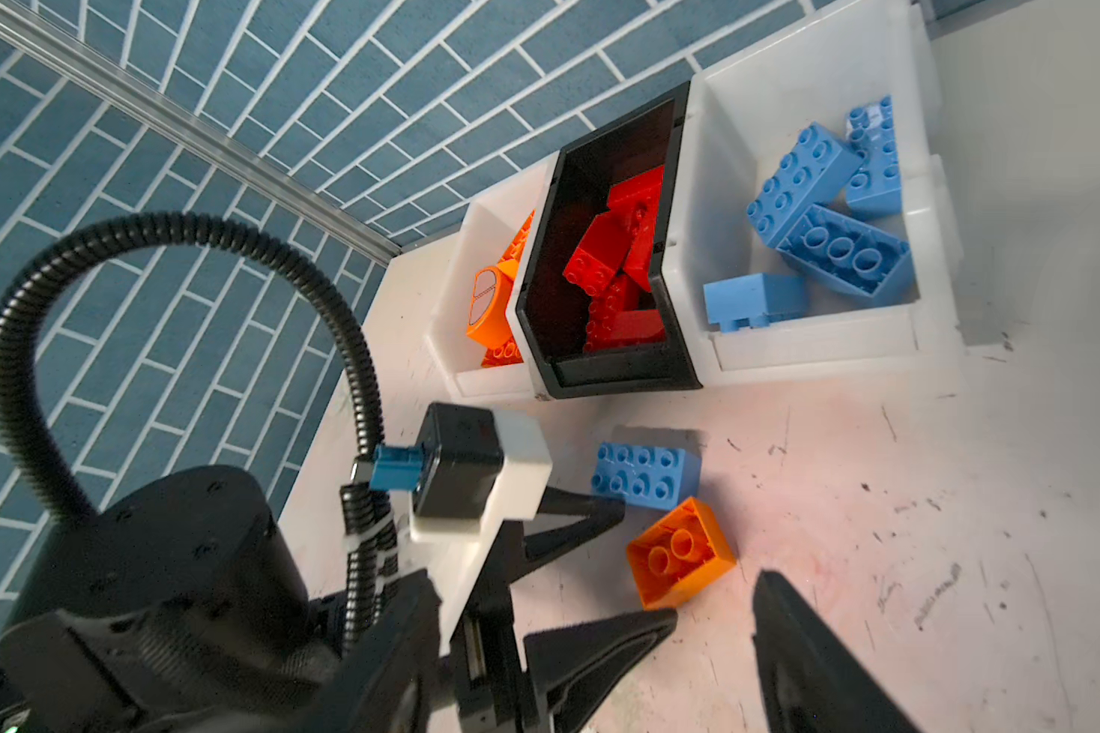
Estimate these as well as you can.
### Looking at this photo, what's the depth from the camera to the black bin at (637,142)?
around 37.8 cm

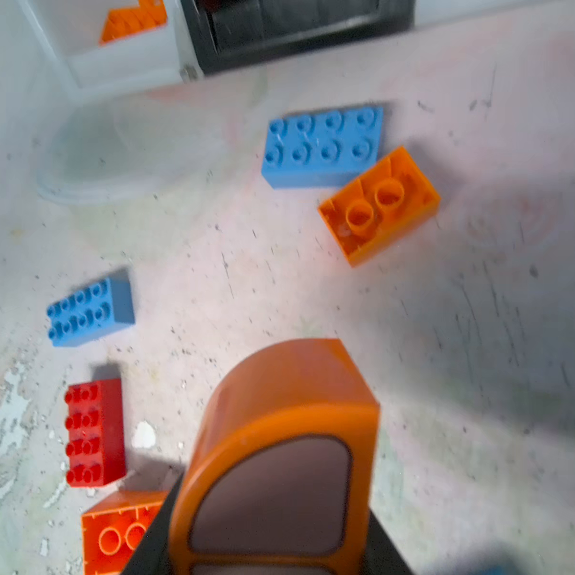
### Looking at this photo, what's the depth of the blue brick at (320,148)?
around 17.5 cm

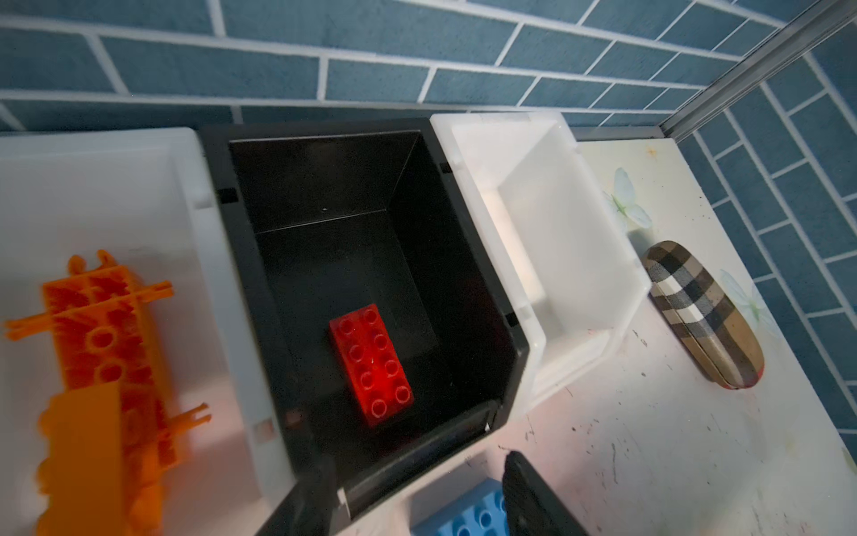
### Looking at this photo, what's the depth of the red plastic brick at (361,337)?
around 18.5 cm

